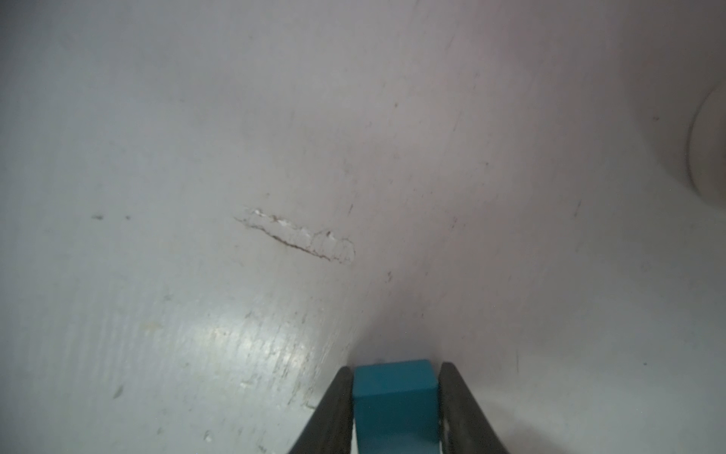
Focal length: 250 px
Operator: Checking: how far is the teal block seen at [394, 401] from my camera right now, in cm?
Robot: 7.9
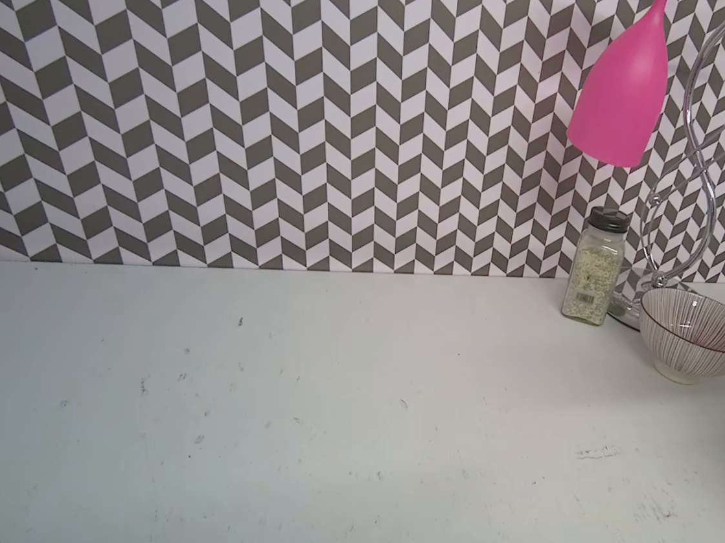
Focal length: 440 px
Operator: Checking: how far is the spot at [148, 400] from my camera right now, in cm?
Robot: 35.6
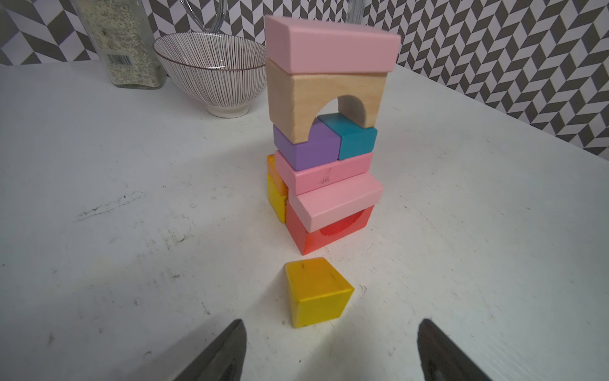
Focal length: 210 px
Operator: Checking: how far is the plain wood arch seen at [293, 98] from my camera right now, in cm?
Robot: 10.0
